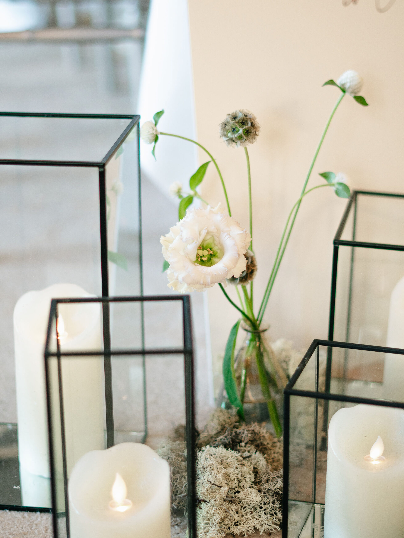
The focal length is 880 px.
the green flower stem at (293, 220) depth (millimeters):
840
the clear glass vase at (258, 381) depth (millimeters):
822
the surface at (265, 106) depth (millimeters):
834
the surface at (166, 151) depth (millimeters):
937
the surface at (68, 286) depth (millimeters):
717
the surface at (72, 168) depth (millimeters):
682
